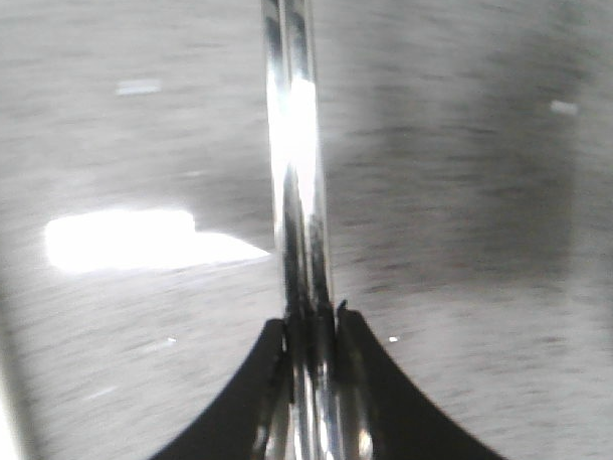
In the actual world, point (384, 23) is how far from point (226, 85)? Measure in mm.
approximately 52 mm
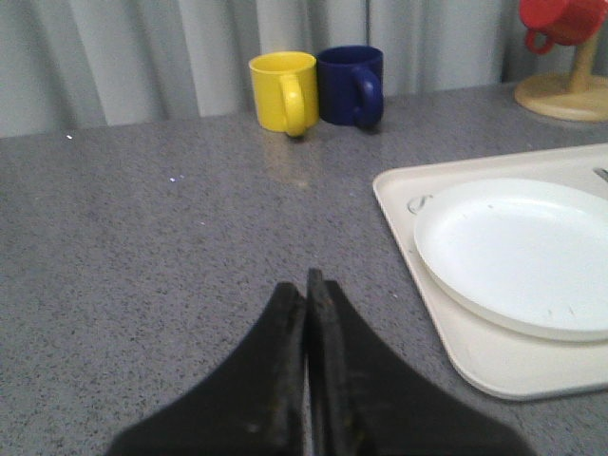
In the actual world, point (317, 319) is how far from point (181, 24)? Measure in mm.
approximately 625 mm
